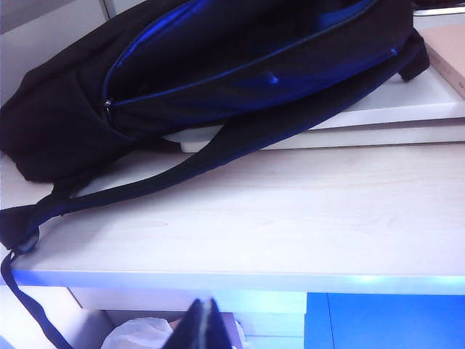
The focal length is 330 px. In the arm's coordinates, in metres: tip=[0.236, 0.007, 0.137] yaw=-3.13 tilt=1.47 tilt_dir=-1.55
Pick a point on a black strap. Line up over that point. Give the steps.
Black strap: pixel (131, 185)
Going straight down, the gripper lands: below the picture
Gap right in the picture ≈ -0.097 m
Gap up in the picture ≈ 0.186 m
Picture right, in the arm's axes = (cos(yaw), sin(yaw)) = (cos(-3.13), sin(-3.13)) = (-1.000, -0.012)
Picture up, in the arm's axes = (-sin(yaw), cos(yaw)) = (0.012, -1.000)
Move = gap right × picture right + gap up × picture up = -0.097 × (-1.000, -0.012) + 0.186 × (0.012, -1.000) = (0.099, -0.185) m
Goal = tip + move = (0.236, 0.007) + (0.099, -0.185) = (0.335, -0.178) m
Length of the move = √(0.099² + (-0.185)²) = 0.210 m
Already lined up (within 0.02 m)? 0.210 ≥ 0.02, so no
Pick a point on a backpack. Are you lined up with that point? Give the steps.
Backpack: pixel (240, 65)
Going straight down, the gripper lands: below the picture
Gap right in the picture ≈ 0.009 m
Gap up in the picture ≈ 0.215 m
Picture right, in the arm's axes = (cos(yaw), sin(yaw)) = (cos(-3.13), sin(-3.13)) = (-1.000, -0.012)
Picture up, in the arm's axes = (-sin(yaw), cos(yaw)) = (0.012, -1.000)
Move = gap right × picture right + gap up × picture up = 0.009 × (-1.000, -0.012) + 0.215 × (0.012, -1.000) = (-0.006, -0.215) m
Goal = tip + move = (0.236, 0.007) + (-0.006, -0.215) = (0.230, -0.208) m
Length of the move = √((-0.006)² + (-0.215)²) = 0.215 m
Lined up (within 0.02 m)? 0.215 ≥ 0.02, so no
